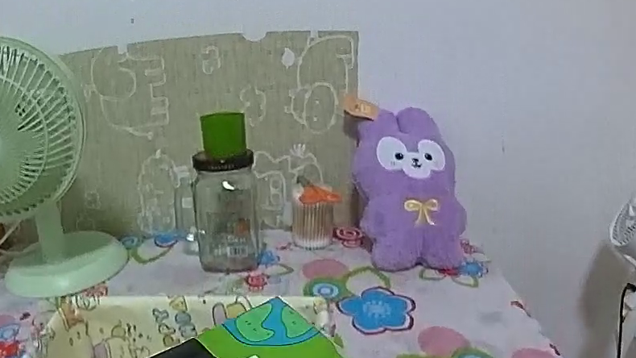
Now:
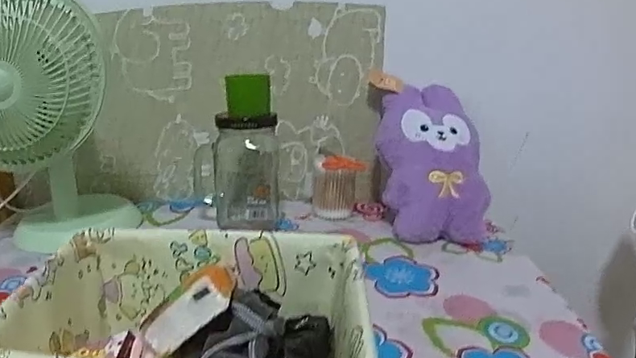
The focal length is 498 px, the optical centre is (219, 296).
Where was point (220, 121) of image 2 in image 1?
[198, 162]
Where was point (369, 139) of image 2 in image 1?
[346, 167]
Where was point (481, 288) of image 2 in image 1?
[456, 317]
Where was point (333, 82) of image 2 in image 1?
[309, 110]
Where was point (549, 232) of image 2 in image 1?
[529, 243]
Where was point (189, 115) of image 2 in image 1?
[168, 150]
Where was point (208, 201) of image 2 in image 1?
[191, 238]
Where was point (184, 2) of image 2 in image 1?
[158, 37]
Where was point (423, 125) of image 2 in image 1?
[398, 153]
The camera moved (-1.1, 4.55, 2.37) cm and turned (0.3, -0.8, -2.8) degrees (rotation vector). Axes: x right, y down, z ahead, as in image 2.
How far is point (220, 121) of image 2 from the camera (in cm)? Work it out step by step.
In image 1: (198, 162)
Lens distortion: too large to triangulate
Depth by eye: about 52.9 cm
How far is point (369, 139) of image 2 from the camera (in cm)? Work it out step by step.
In image 1: (346, 167)
Lens distortion: too large to triangulate
Depth by eye: about 64.6 cm
